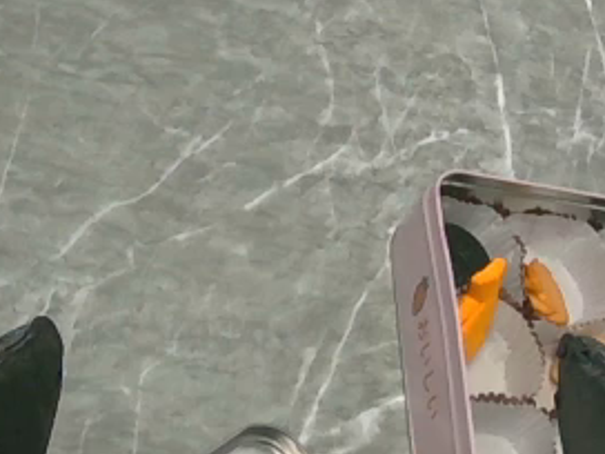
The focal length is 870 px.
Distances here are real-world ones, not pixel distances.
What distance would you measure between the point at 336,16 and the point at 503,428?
0.288 metres

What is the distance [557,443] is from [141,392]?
0.201 metres

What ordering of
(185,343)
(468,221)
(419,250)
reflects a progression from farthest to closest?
(468,221) → (419,250) → (185,343)

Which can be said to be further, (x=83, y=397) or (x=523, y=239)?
(x=523, y=239)

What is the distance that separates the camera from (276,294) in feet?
1.475

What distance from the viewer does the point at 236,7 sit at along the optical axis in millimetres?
548

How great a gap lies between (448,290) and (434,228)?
38 mm

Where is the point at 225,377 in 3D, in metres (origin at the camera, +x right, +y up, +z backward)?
(-0.036, -0.072, -0.417)

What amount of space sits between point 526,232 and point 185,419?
8.74 inches

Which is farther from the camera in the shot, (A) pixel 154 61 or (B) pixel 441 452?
(A) pixel 154 61

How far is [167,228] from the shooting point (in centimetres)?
44.9

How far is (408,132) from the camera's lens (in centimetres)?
53.9

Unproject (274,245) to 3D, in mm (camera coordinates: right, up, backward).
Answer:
(-14, -10, -465)

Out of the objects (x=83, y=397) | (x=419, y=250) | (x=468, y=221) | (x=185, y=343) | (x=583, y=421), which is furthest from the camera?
(x=468, y=221)

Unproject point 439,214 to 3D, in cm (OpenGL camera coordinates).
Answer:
(6.9, 0.6, -43.7)

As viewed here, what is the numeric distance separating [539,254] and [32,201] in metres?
0.277

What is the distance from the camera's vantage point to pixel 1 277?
1.336 feet

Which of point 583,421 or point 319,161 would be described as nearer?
point 583,421

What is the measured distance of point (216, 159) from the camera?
482 mm

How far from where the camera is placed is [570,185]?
0.562 meters

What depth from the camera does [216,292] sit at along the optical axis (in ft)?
1.442

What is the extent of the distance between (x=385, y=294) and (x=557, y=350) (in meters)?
0.095

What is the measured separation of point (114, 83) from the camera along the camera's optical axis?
48.7 centimetres
